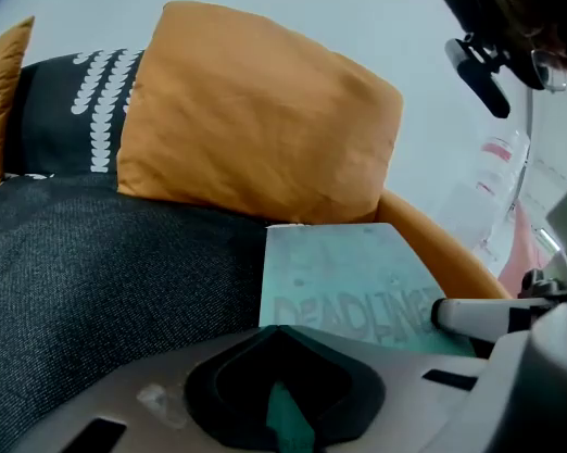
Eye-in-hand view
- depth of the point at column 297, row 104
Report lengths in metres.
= 0.195
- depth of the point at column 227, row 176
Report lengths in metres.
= 0.215
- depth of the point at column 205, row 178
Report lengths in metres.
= 0.209
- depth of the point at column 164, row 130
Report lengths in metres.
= 0.165
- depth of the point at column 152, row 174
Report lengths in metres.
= 0.185
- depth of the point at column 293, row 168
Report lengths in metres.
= 0.233
